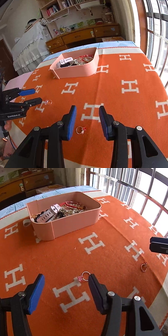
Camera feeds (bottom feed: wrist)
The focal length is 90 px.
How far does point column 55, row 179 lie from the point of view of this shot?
Roughly 0.792 metres from the viewpoint.
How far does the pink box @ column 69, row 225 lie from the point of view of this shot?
Roughly 0.193 metres from the viewpoint.
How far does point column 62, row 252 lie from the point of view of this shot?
Roughly 0.180 metres from the viewpoint.
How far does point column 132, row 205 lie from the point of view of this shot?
Roughly 0.563 metres from the viewpoint.
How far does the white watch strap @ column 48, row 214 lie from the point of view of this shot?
Roughly 0.174 metres from the viewpoint.
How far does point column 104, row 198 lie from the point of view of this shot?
Roughly 0.355 metres from the viewpoint.
